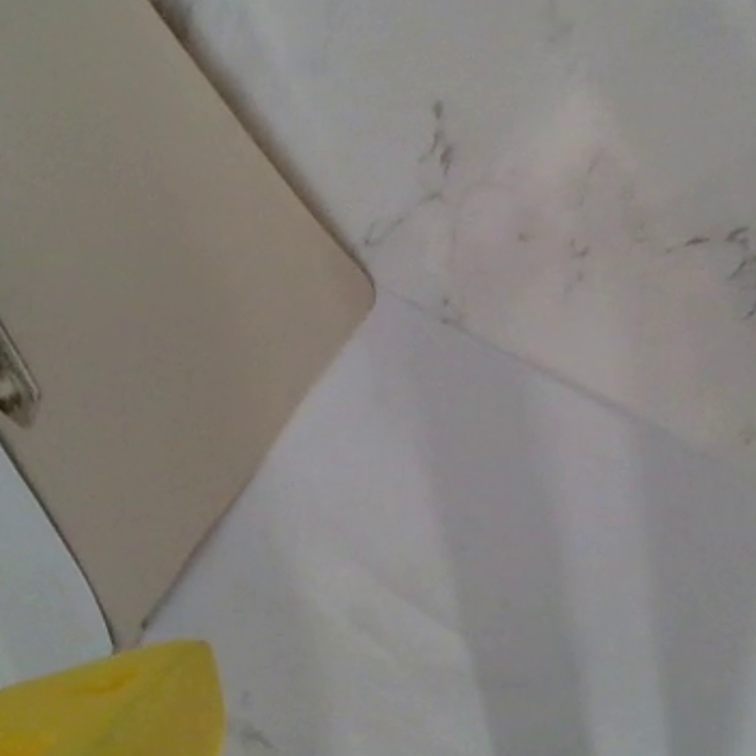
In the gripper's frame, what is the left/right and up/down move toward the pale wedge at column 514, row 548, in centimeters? Go 0.4 centimeters to the right and 6.2 centimeters down.
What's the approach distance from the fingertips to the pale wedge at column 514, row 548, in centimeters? 10.7 centimeters in the pointing direction.
